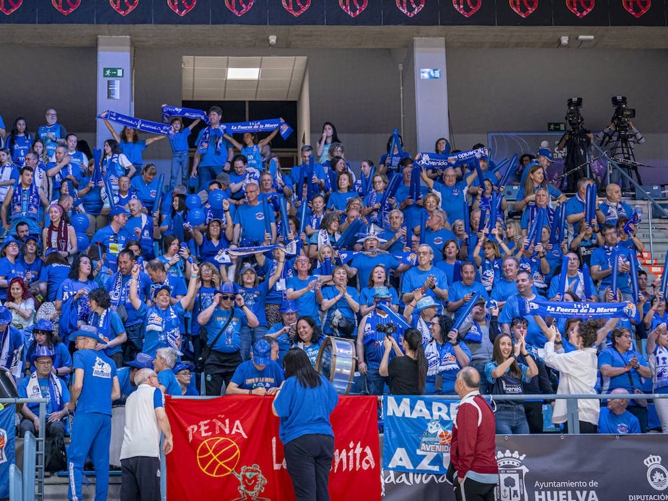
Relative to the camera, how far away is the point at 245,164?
16.8m

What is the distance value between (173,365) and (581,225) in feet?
24.5

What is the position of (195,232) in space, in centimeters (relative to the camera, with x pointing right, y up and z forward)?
(-201, 26, 1405)

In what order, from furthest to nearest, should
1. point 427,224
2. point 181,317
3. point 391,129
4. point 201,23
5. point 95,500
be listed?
point 391,129 → point 201,23 → point 427,224 → point 181,317 → point 95,500

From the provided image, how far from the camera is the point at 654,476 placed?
985 centimetres

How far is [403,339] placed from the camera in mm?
10188

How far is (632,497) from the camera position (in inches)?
386

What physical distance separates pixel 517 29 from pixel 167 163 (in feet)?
26.3

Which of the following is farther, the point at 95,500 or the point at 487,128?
the point at 487,128

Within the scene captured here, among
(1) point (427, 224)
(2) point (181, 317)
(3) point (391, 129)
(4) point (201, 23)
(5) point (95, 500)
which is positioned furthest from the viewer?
(3) point (391, 129)

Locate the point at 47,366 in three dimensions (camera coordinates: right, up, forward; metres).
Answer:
(-3.05, -1.23, 10.30)

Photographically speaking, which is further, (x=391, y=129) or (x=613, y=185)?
(x=391, y=129)

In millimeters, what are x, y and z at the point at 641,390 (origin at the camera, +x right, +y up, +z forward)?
(3485, -1583, 11154)

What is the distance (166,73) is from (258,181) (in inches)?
283

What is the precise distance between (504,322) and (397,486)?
3.39 metres

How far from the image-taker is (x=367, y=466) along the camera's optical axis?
939cm

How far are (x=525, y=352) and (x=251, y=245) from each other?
496cm

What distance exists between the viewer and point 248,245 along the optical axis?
14.1 meters

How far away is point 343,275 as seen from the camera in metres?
12.2

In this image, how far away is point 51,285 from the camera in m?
12.4

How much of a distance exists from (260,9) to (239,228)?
5970 millimetres

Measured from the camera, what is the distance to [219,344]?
11398 millimetres

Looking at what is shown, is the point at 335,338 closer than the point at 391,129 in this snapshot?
Yes
